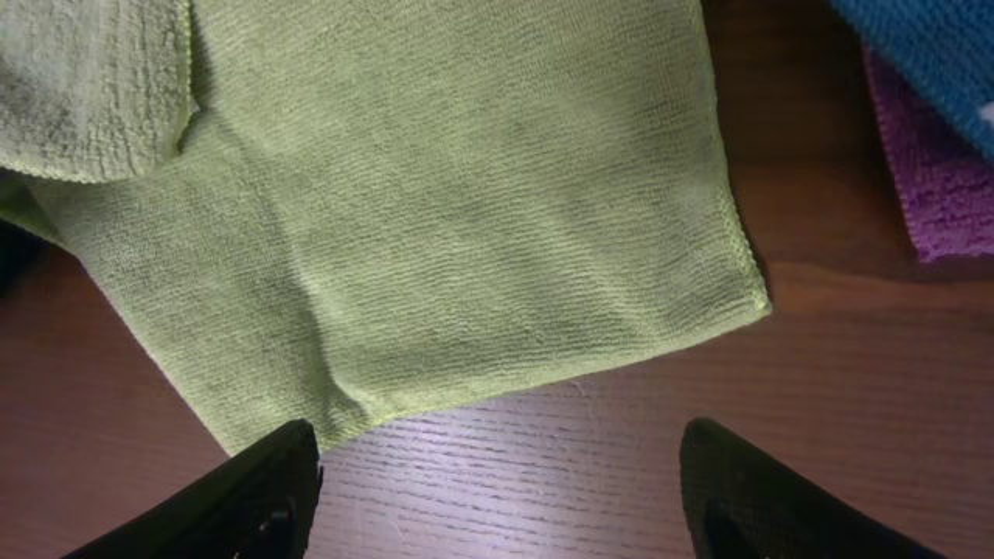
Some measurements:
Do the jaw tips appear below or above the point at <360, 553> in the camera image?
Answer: Above
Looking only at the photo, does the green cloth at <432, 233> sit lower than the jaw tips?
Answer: No
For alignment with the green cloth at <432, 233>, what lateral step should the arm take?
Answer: Left: 2.1 cm
